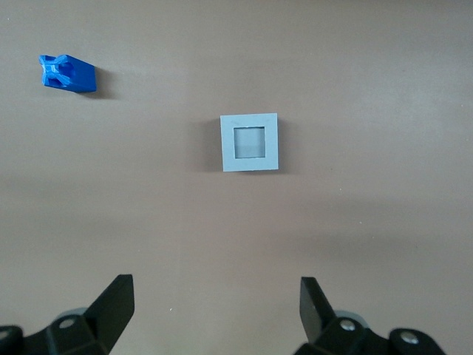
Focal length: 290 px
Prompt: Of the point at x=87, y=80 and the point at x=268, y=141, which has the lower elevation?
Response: point at x=87, y=80

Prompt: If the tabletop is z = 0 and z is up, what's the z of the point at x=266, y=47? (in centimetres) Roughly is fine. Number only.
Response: 0

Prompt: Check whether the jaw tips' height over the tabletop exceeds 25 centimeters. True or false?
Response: True

